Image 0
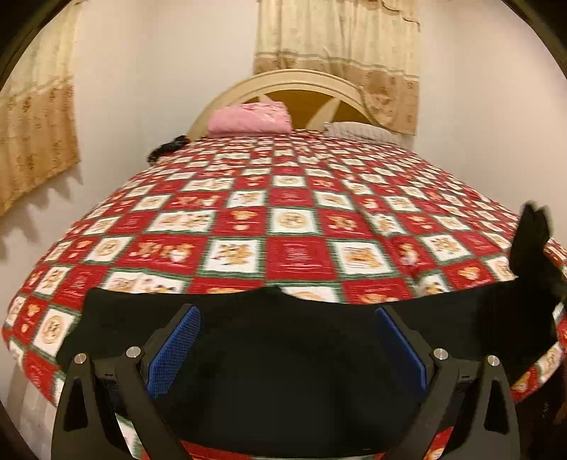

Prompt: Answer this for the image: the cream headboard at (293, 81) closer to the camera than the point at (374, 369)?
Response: no

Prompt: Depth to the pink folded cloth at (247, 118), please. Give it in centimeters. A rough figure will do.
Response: 123 cm

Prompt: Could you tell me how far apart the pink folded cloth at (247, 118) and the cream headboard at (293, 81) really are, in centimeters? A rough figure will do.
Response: 56 cm

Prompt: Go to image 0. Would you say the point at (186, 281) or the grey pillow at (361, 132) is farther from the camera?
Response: the grey pillow at (361, 132)

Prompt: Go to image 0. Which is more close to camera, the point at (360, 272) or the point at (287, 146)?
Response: the point at (360, 272)

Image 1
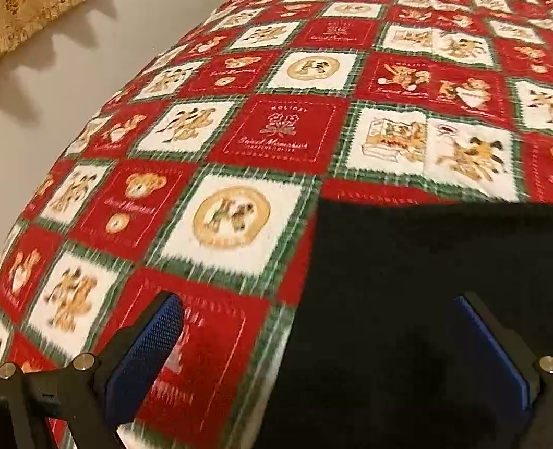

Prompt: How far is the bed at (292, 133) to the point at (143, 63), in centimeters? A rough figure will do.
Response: 125 cm

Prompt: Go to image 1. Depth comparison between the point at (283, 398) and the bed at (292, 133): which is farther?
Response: the bed at (292, 133)

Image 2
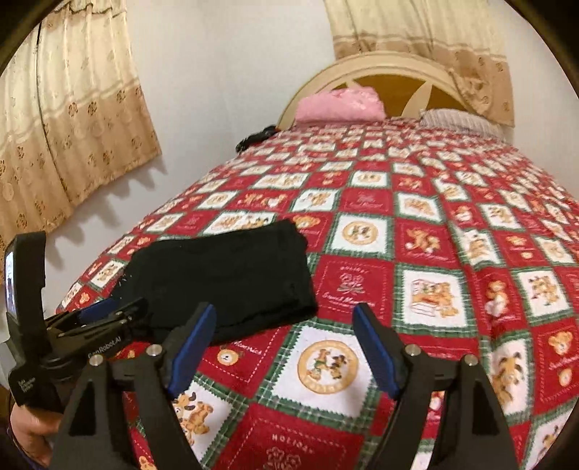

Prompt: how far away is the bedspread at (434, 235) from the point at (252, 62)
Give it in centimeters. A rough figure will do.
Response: 201 cm

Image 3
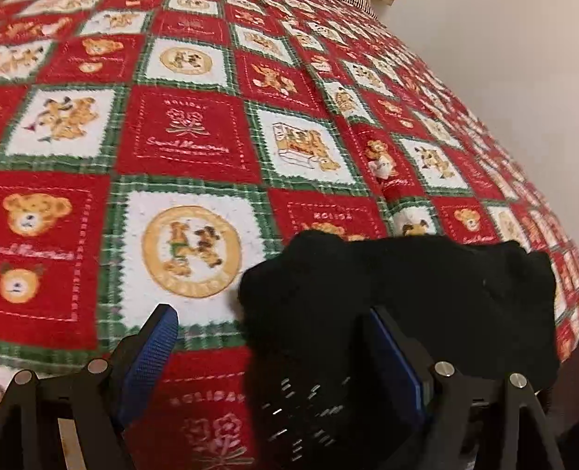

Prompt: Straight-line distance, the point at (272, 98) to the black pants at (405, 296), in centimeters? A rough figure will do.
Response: 20 cm

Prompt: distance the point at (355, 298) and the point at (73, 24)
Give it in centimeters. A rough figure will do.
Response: 39 cm

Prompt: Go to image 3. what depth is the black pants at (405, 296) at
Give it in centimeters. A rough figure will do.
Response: 13 cm

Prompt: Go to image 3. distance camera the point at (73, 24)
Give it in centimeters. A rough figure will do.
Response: 19 cm

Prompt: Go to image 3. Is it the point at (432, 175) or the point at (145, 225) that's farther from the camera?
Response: the point at (432, 175)

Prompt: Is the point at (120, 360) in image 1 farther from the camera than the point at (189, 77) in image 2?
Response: no

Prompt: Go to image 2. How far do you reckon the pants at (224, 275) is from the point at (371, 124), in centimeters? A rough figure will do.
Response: 123 cm

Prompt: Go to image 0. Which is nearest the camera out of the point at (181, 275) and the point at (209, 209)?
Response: the point at (181, 275)

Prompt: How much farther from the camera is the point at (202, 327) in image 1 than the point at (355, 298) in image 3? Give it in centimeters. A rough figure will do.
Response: 5 cm

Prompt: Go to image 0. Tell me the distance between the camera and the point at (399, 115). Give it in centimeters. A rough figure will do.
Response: 144 cm

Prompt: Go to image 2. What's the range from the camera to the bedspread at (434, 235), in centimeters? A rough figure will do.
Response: 25 cm

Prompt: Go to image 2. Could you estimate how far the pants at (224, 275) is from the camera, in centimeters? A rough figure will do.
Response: 24 cm

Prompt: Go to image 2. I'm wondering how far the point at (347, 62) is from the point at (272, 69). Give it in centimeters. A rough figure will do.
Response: 64 cm

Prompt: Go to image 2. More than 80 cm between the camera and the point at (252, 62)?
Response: yes

